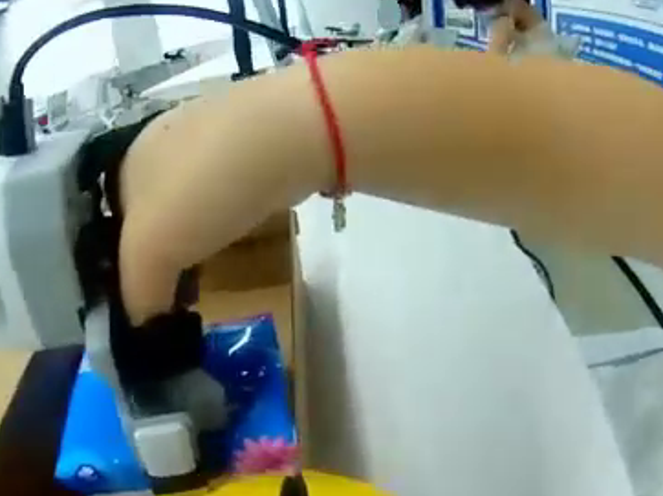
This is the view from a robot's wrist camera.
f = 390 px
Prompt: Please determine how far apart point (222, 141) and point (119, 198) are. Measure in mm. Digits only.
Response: 45

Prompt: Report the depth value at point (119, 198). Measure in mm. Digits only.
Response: 113

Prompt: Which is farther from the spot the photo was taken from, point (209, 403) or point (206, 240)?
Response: point (209, 403)

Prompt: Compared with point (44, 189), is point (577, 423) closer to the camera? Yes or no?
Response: No

